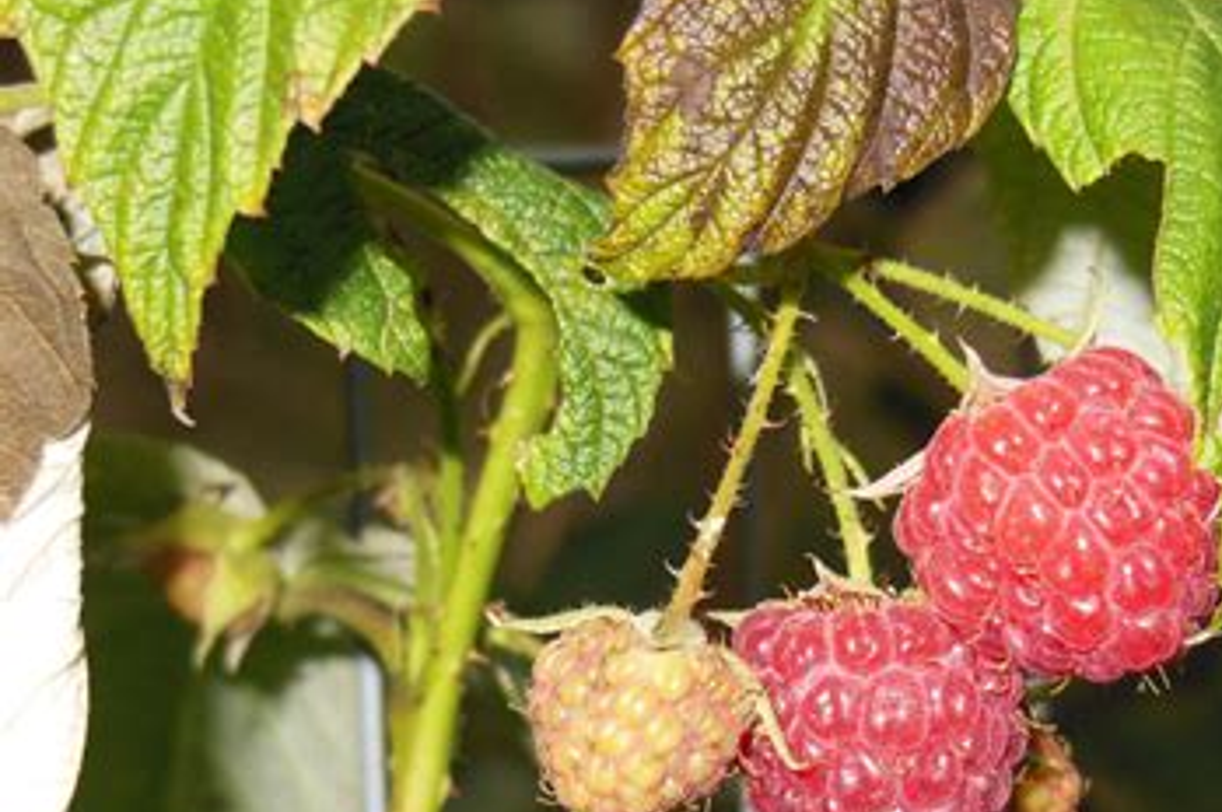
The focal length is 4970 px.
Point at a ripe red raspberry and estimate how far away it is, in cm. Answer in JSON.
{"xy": [1069, 519], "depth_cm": 31.9}
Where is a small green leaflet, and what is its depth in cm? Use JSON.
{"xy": [540, 250], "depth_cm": 33.2}
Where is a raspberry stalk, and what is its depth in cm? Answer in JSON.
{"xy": [737, 463], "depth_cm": 31.8}
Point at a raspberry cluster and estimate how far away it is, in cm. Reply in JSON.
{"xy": [922, 666], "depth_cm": 32.7}
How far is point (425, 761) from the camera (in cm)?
35.1
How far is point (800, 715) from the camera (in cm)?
32.8
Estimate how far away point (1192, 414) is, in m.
0.324
